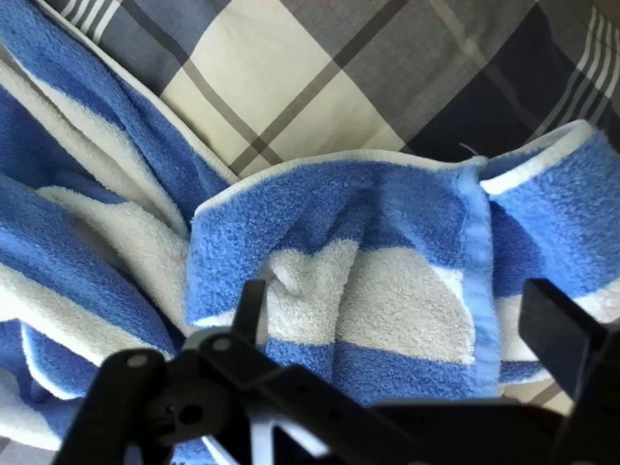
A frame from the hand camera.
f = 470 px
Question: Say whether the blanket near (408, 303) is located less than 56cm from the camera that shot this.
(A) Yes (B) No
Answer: (A)

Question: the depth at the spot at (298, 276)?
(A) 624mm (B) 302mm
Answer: (B)

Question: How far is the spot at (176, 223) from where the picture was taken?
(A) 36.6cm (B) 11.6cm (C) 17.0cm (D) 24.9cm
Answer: (A)

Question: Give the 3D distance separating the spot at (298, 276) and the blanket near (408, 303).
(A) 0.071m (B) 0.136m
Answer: (A)

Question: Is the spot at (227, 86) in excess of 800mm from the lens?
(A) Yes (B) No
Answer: (B)

